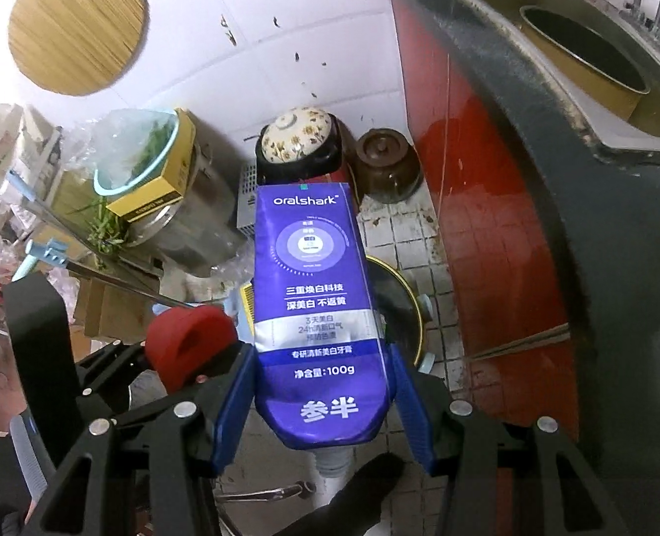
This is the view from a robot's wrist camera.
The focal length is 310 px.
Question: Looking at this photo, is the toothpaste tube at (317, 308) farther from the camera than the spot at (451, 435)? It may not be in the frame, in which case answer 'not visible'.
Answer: Yes

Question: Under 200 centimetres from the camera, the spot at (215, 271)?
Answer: Yes

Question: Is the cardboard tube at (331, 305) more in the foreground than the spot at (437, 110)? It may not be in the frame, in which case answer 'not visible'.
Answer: not visible

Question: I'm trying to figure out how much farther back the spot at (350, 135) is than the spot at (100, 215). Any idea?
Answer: By about 26.4 centimetres.

